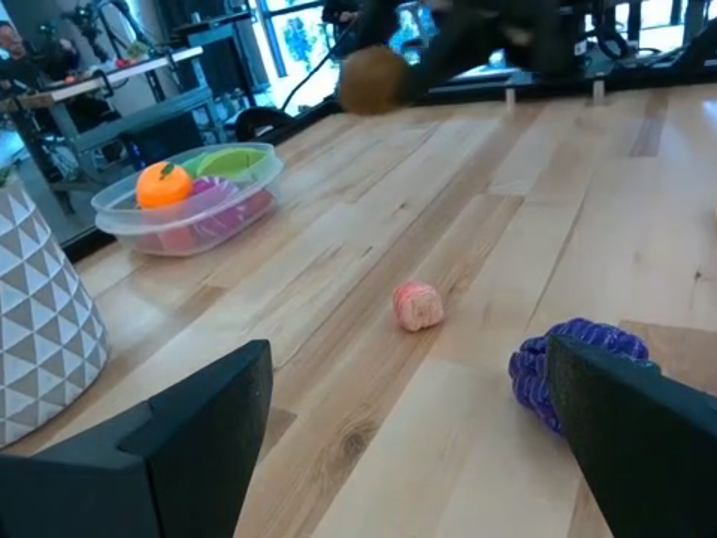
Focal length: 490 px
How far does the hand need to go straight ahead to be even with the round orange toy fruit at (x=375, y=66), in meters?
0.266 m
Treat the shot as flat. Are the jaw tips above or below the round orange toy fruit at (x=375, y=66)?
below
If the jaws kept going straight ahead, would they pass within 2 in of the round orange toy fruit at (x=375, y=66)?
no
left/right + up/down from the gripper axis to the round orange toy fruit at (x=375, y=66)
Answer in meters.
left by 0.002 m; up by 0.076 m
